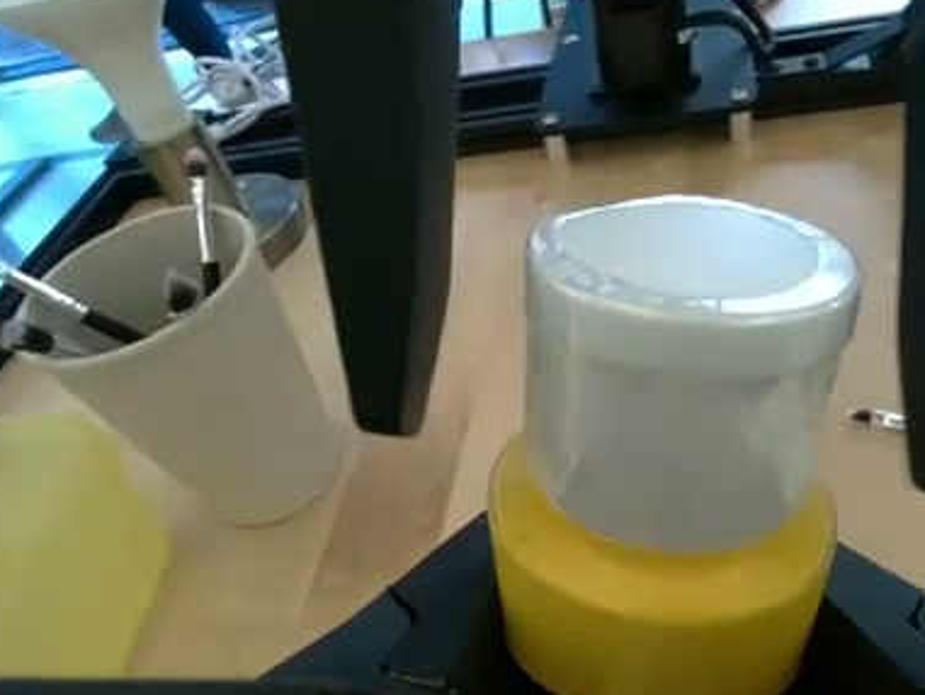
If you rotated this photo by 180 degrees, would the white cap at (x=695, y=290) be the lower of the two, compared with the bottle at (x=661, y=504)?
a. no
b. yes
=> b.
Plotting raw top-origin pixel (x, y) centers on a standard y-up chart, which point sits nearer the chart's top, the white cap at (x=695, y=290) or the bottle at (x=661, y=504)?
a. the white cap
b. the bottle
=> b.
